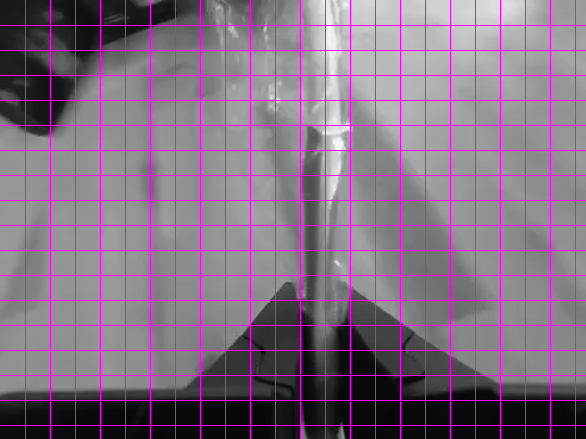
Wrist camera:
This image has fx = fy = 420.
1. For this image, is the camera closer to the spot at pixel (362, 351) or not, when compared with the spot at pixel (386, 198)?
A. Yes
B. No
A
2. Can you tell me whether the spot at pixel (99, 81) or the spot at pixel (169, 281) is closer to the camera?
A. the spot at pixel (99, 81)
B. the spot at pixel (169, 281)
B
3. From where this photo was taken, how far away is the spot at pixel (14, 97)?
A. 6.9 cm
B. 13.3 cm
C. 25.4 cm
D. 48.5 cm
B
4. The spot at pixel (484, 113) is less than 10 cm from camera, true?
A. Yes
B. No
B
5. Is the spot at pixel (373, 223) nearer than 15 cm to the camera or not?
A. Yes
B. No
B
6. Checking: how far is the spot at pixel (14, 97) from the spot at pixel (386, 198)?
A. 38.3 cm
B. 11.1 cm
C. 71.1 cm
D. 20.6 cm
D
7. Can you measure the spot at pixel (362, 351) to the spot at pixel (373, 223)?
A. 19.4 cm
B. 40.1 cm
A
